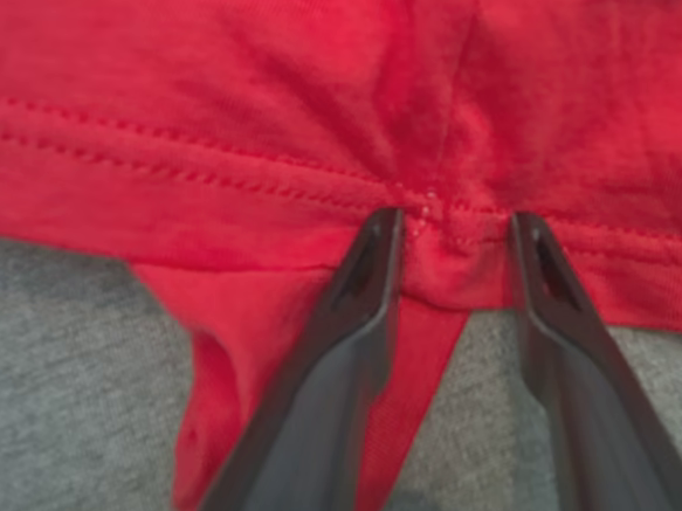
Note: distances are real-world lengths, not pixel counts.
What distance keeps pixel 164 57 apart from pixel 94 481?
59 mm

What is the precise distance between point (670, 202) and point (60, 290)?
3.71 inches

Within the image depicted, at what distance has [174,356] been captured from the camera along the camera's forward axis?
0.09 m

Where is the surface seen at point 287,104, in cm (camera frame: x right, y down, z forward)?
(-0.8, -2.2, 8.4)

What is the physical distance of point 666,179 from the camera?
0.259ft

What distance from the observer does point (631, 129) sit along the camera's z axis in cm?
7.9

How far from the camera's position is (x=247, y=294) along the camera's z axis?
89 millimetres

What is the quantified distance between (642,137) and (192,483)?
81mm

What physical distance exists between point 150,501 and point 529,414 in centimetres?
5.5

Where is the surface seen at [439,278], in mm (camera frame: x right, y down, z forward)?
(16, 4, 90)

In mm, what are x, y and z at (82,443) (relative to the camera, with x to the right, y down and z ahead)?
(-36, 26, 88)

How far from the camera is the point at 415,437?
0.282ft

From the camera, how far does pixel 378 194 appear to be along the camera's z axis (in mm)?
89

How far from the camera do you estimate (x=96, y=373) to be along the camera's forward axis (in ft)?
0.30

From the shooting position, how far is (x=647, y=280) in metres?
0.09

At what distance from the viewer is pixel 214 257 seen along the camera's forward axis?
9.1 cm

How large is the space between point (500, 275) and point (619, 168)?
2.5cm
